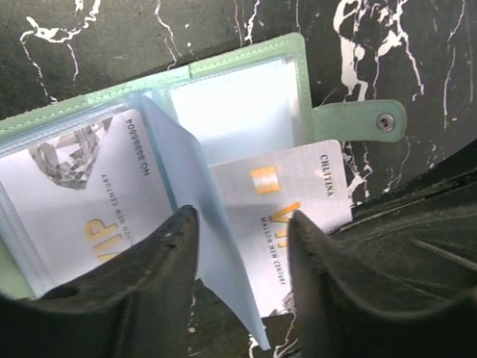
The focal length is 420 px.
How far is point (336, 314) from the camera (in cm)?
6.6
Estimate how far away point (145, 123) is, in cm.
16.5
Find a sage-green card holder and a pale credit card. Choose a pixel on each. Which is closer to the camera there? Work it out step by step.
Sage-green card holder: pixel (236, 96), depth ~ 18.1 cm
Pale credit card: pixel (83, 185), depth ~ 15.7 cm
Comparison: 15.7 < 18.1
Answer: pale credit card
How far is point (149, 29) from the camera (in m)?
0.167
